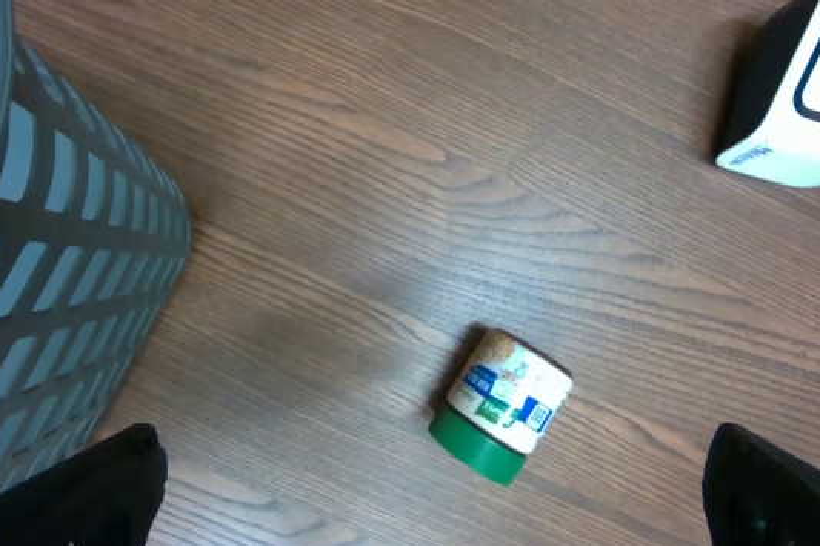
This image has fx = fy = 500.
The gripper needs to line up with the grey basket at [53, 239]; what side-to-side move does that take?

11.1 cm to the left

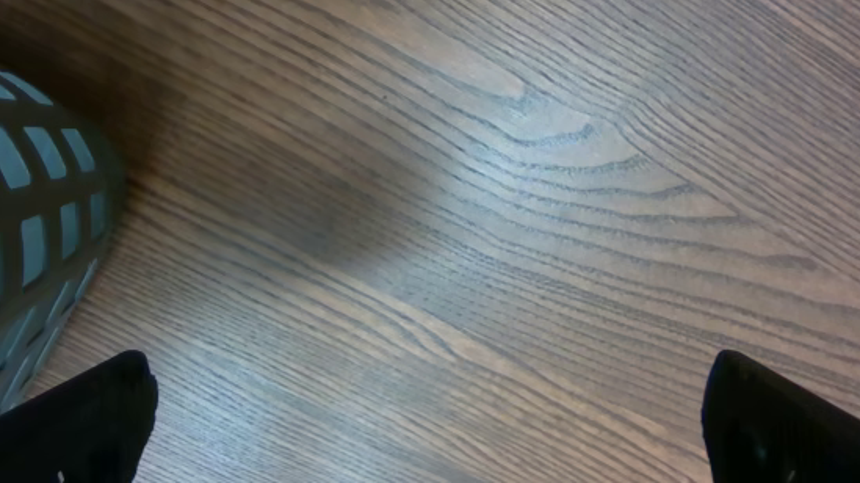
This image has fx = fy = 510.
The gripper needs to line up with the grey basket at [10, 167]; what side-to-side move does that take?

10.6 cm to the left

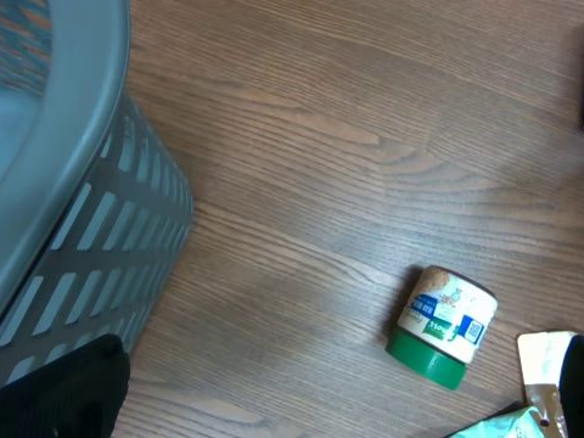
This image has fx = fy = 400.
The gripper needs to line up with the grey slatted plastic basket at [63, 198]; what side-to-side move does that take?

6.6 cm to the left

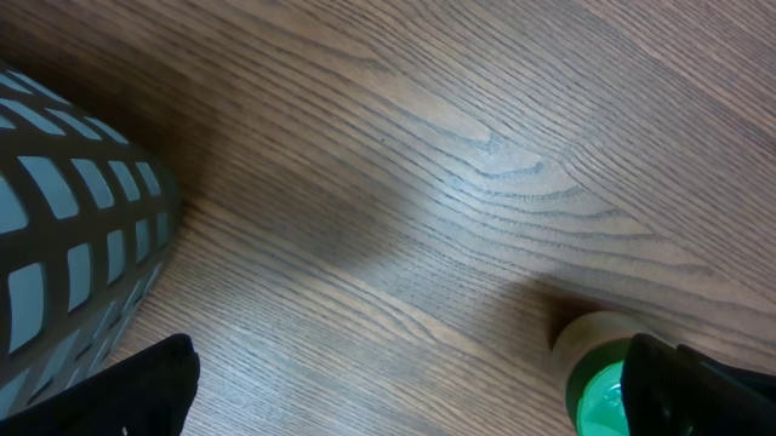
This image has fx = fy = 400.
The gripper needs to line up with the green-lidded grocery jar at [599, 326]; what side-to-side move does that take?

13.6 cm to the right

